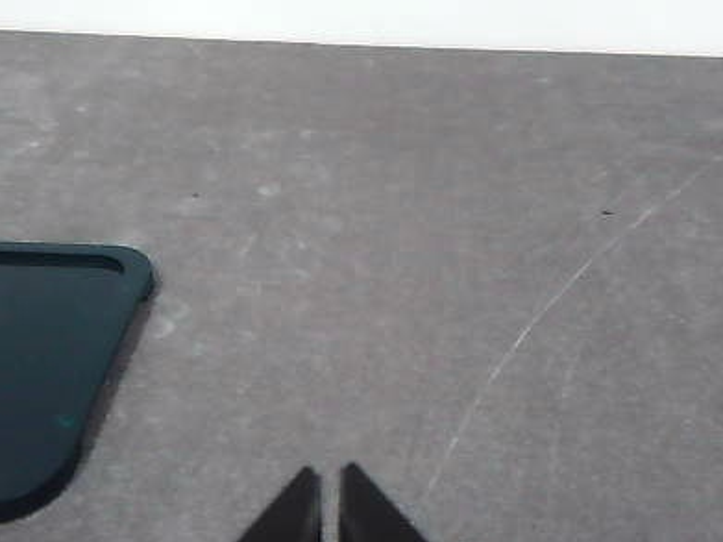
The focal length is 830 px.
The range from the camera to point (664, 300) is 0.39 m.
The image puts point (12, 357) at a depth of 0.32 m.
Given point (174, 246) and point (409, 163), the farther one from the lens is point (409, 163).
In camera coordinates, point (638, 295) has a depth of 0.39 m.
